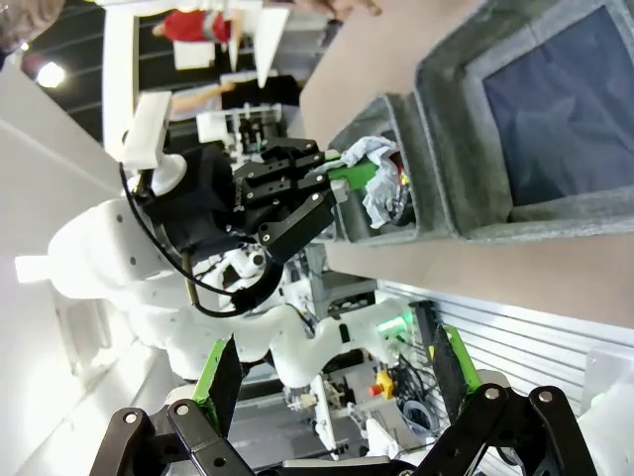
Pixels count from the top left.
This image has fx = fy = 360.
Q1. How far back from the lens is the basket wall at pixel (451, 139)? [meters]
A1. 0.406 m

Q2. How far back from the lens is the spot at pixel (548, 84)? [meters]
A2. 0.290 m

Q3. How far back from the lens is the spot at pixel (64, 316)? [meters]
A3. 2.348 m

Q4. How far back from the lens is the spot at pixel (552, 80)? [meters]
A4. 0.283 m

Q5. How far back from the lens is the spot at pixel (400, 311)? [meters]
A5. 1.033 m

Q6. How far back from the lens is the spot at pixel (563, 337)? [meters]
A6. 0.483 m

